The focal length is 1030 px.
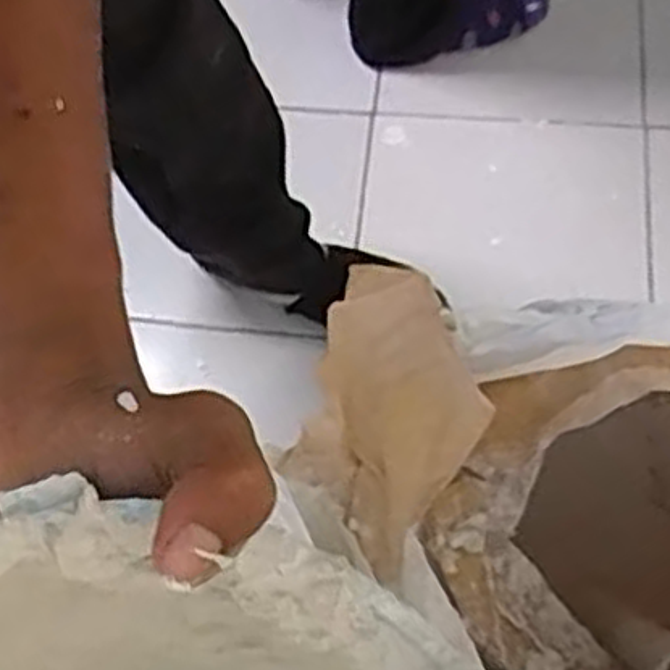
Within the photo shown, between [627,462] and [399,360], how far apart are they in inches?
11.57

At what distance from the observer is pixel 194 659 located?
0.299m

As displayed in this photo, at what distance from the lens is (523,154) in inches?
44.13

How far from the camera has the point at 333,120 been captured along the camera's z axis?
1148 mm

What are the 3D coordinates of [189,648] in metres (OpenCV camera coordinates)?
(-0.043, 0.091, 0.300)

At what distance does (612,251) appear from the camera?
1046 mm

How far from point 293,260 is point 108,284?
0.664 m

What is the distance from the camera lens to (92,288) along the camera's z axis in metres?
0.309

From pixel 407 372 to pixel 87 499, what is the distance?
22.3 centimetres

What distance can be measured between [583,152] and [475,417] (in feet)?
2.434

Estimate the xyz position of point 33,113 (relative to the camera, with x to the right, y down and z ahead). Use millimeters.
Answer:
(-97, -71, 321)

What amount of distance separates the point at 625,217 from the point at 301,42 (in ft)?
1.418

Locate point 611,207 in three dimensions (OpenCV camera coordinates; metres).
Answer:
(0.279, -0.131, 1.076)

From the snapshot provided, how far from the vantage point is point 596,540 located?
2.336ft

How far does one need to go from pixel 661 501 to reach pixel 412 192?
0.509 meters

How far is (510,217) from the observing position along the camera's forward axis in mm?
1076

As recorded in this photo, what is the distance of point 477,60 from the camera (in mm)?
1189

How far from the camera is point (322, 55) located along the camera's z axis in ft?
3.977
